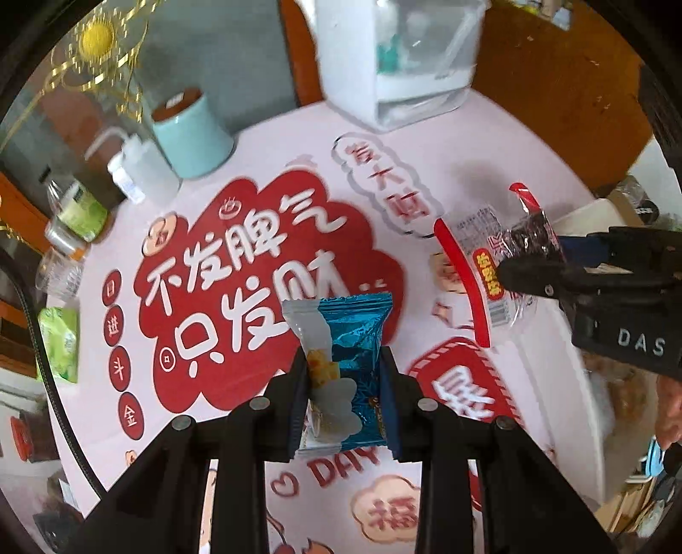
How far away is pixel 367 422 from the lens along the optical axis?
0.106 meters

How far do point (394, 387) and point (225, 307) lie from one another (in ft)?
0.776

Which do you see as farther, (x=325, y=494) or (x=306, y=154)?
(x=306, y=154)

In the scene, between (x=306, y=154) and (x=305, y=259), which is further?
(x=306, y=154)

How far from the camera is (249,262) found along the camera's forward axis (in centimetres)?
29.2

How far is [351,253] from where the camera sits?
28.8cm

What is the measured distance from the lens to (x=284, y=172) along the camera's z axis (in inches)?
13.57

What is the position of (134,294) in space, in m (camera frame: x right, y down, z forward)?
(-0.291, 0.008, 0.289)

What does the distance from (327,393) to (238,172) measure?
0.366 metres

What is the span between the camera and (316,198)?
1.053ft

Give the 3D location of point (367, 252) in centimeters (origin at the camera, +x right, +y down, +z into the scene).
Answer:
(3.1, -4.0, 28.7)

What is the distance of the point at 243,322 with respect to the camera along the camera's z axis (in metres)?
0.266

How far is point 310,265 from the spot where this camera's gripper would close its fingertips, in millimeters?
169

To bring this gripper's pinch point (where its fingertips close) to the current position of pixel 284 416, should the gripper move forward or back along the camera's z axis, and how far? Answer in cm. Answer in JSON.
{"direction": "back", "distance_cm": 5.5}

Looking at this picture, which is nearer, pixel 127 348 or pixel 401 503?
pixel 401 503

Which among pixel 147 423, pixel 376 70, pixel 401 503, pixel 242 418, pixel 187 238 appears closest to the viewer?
pixel 242 418

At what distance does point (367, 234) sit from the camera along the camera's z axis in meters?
0.296

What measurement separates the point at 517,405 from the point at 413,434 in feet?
0.762

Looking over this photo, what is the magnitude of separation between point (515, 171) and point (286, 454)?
0.472 meters

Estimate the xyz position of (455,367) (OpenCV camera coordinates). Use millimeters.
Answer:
(115, 78, 234)

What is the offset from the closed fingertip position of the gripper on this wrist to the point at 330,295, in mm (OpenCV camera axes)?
(-8, -28, 140)

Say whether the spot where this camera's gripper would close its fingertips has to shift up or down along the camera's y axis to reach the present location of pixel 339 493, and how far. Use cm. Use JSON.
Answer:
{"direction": "down", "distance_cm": 16.1}

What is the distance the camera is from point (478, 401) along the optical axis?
21.8 centimetres

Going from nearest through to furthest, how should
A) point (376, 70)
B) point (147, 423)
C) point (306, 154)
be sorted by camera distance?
point (147, 423)
point (376, 70)
point (306, 154)

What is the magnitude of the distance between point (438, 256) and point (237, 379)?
254 millimetres

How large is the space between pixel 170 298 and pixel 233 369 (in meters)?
0.130

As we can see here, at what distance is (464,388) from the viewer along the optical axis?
225 millimetres
